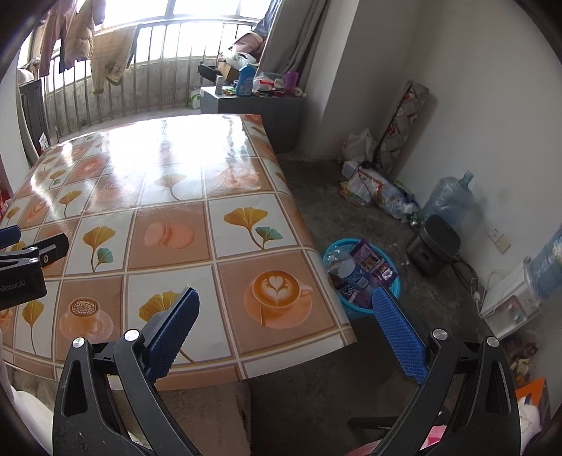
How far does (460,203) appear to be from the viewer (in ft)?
2.981

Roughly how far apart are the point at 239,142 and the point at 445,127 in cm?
137.3

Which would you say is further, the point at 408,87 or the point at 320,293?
the point at 408,87

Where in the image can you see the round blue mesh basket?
(390, 280)

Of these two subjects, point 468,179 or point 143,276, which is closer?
point 143,276

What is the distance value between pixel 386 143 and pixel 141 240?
153.1 centimetres

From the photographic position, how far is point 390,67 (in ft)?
3.389

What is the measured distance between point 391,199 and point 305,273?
3.809 ft

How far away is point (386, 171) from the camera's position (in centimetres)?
144.1

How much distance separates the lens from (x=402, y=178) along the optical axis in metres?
1.429

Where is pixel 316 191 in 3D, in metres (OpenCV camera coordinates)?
(0.157, -0.224, 1.183)

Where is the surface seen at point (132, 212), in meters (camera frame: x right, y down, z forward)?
(-0.196, -0.024, 0.220)

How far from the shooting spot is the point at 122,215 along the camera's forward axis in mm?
212

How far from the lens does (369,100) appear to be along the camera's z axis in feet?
3.952

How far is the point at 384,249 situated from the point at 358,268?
532 mm

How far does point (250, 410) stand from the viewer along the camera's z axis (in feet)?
1.321

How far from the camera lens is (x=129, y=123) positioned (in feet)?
1.310

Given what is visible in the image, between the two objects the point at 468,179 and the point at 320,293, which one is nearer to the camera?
the point at 320,293
